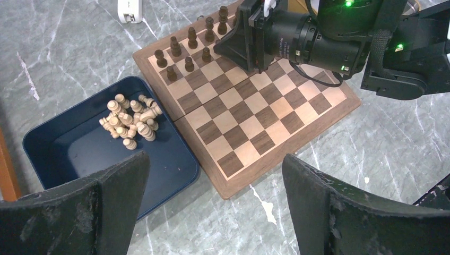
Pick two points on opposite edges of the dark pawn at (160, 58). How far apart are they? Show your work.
Actual span ≈ 3.1 cm
Opposite edges: (156, 50), (164, 67)
Span in the image = √((164 − 156)² + (67 − 50)²) = 19 px
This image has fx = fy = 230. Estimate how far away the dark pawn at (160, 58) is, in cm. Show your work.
Distance = focal length × actual span / span in the image = 230 × 3.1 / 19 = 37.5 cm
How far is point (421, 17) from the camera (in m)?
0.227
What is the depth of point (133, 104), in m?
0.346
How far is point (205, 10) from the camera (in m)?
0.452
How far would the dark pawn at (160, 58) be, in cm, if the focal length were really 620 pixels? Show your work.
Distance = focal length × actual span / span in the image = 620 × 3.1 / 19 = 101.2 cm
